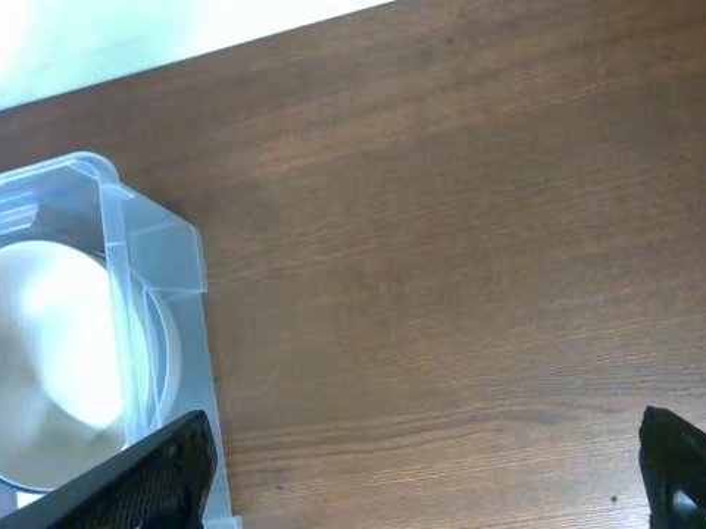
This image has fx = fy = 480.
(1) Which direction and how far sideways to align the fingertips with the container located at (59, 200)? Answer in cm. Tell me briefly.
Solution: Should be 29.0 centimeters left.
(2) How far is the container located at (59, 200) beyond where the jaws currently end, along the gripper axis? Answer in cm. Tell me briefly.
Solution: 29.4 centimeters.
